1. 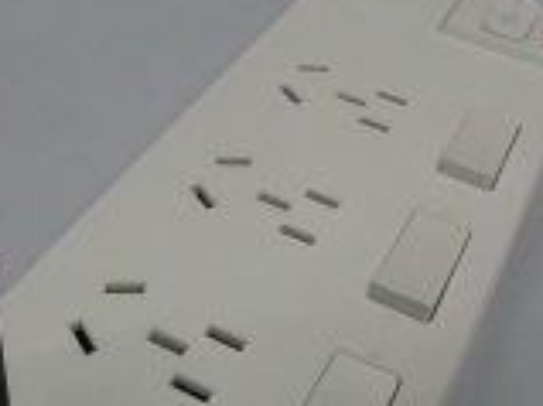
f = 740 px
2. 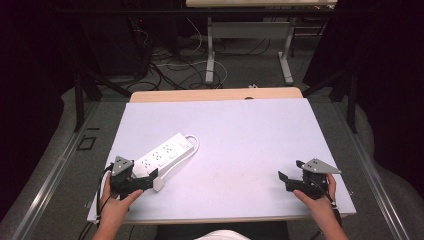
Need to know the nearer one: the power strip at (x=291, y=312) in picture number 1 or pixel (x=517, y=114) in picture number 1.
the power strip at (x=291, y=312) in picture number 1
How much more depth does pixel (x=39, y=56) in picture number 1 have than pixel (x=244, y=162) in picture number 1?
2.6 in
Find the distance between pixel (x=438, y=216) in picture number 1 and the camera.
6.6 in
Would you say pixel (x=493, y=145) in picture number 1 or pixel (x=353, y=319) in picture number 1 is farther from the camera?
pixel (x=493, y=145) in picture number 1
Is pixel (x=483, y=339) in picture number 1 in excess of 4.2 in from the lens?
yes
